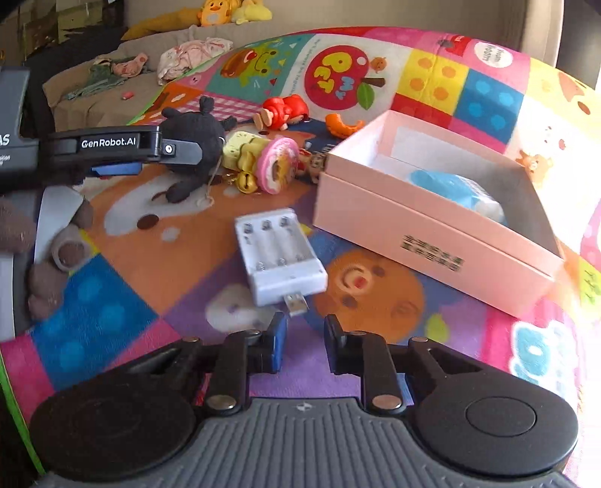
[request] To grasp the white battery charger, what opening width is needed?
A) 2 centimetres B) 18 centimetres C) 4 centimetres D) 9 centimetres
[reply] C
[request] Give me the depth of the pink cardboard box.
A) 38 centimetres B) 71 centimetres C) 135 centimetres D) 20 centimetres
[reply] D
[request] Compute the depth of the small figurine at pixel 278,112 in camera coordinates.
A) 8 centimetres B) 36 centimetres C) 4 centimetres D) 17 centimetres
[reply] B
